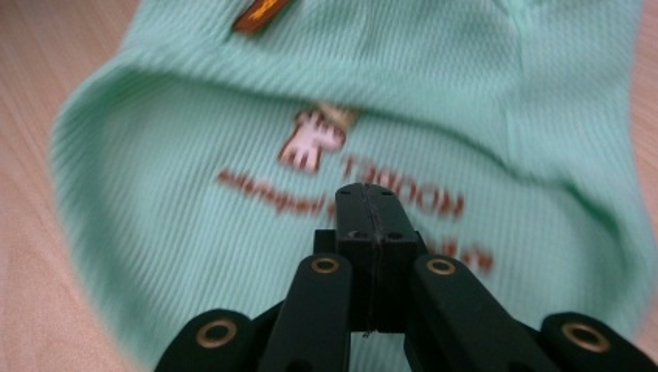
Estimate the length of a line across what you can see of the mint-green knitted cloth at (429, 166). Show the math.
Actual span ≈ 18.0 cm
Edges: (56, 189), (631, 154)
Span in the image = √((631 − 56)² + (189 − 154)²) = 576 px
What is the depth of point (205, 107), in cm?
11.4
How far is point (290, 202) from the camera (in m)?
0.099
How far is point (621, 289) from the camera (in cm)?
8.3
